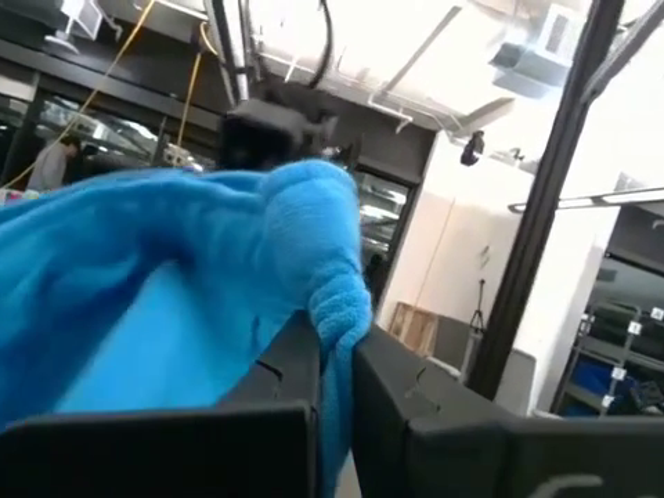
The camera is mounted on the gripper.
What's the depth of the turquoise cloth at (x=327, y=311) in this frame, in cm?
9.4
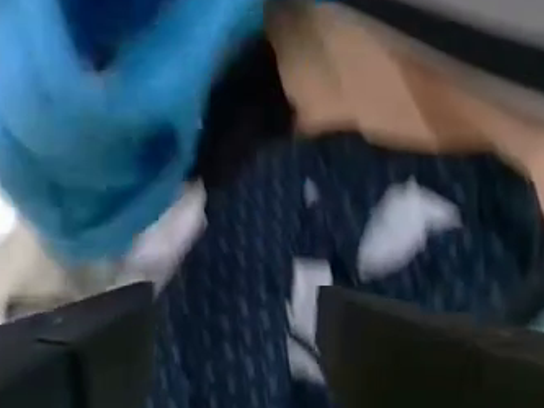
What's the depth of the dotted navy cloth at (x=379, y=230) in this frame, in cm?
35.1
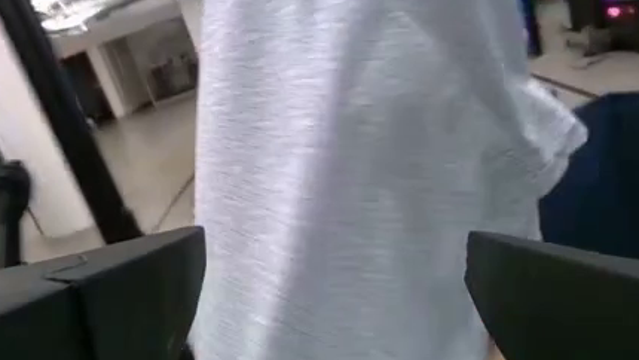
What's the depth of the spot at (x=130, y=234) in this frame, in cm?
59.8
